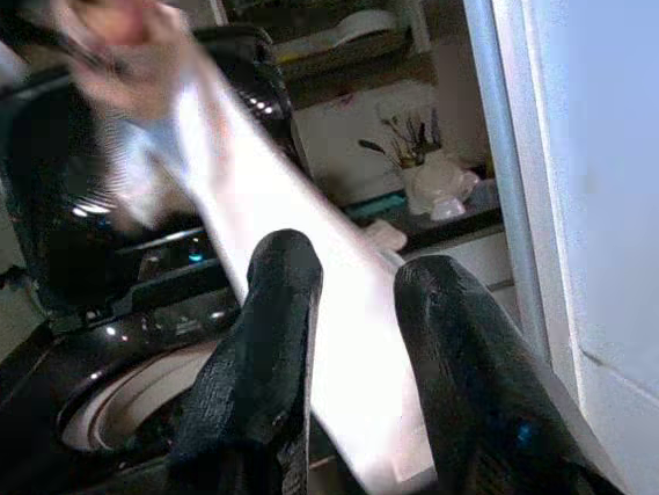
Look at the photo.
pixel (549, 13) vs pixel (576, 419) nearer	pixel (576, 419)
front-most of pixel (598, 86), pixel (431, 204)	pixel (598, 86)
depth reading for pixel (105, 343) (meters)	0.84
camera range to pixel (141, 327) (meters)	0.83
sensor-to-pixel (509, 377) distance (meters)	0.06
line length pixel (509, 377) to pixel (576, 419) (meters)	0.01
